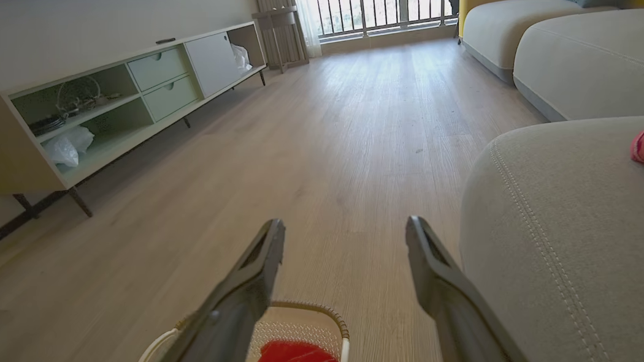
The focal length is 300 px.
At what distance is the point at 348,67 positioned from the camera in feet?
8.834

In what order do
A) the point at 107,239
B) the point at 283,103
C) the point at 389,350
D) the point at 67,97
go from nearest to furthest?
the point at 389,350
the point at 107,239
the point at 67,97
the point at 283,103

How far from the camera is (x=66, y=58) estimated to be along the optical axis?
1.460 m

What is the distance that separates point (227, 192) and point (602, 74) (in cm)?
124.1

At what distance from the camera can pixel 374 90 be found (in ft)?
6.415

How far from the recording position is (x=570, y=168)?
321 mm

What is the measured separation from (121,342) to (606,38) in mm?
1481

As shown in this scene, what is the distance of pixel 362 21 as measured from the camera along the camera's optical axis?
11.282 ft

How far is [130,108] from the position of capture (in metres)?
1.511

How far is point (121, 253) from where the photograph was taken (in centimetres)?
99.4

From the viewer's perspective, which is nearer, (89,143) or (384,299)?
(384,299)

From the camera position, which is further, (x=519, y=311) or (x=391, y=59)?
(x=391, y=59)

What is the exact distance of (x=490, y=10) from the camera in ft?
5.785

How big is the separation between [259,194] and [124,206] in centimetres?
58.7

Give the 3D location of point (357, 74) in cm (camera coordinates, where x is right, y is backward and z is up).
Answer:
(29.2, -242.1, 85.7)

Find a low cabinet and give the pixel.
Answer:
(110, 98)

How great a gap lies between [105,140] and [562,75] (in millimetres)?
1865

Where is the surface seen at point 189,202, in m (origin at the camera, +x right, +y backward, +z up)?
(-0.498, -1.182, -0.082)
